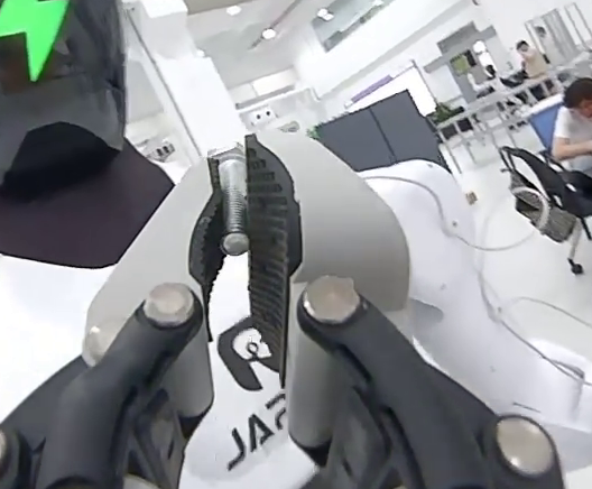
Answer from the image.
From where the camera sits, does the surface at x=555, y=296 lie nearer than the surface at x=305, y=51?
Yep.
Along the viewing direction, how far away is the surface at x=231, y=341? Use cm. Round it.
26
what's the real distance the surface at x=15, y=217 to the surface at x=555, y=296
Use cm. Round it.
341
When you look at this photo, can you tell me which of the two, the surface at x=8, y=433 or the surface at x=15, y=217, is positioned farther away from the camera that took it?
surface at x=15, y=217
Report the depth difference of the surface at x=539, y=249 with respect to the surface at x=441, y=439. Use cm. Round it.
380
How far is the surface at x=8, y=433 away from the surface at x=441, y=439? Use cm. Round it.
6
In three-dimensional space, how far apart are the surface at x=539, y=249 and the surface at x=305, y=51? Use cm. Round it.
469
